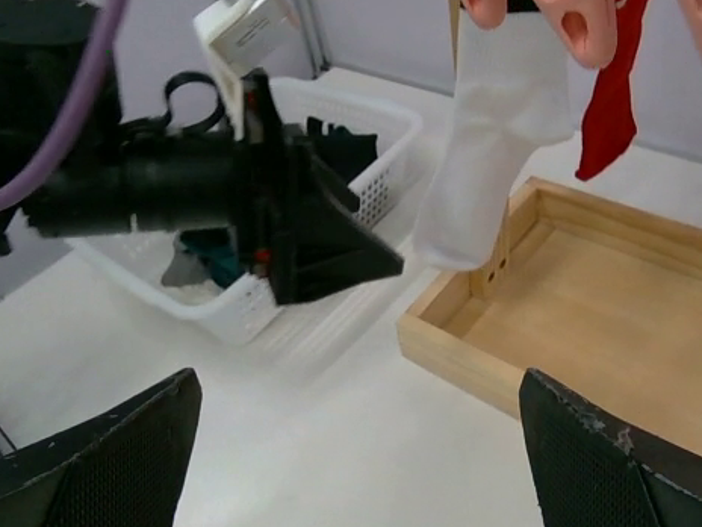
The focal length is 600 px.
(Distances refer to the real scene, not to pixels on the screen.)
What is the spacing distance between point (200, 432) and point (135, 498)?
46.4cm

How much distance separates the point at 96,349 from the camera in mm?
652

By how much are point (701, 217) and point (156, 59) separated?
2.406ft

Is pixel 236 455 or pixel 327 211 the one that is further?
pixel 236 455

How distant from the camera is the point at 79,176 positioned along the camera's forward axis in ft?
1.015

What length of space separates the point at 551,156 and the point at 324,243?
48.7 cm

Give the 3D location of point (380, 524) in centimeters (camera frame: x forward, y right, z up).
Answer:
(44.7, 2.3, -20.2)

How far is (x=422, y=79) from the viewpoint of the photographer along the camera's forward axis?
0.935 metres

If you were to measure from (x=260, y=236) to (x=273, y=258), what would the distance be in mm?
16

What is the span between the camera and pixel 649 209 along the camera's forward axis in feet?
2.072

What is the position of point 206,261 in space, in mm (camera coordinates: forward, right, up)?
(674, -162, 2)

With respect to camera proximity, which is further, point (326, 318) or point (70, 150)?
point (326, 318)

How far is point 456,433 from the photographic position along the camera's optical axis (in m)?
0.489

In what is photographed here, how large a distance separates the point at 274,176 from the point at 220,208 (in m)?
0.044

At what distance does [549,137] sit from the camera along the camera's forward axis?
1.303 ft

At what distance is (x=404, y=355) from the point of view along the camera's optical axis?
0.553 meters

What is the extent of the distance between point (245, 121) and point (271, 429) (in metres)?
0.314

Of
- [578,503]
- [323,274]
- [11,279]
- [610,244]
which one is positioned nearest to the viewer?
[578,503]

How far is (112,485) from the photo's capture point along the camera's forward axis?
97 mm

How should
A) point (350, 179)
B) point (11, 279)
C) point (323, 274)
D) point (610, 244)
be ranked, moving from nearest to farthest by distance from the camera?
1. point (323, 274)
2. point (610, 244)
3. point (350, 179)
4. point (11, 279)

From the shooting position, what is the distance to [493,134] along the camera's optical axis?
1.315 feet

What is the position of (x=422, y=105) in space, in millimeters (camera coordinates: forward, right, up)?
(875, 105, 230)

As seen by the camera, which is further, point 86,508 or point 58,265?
point 58,265
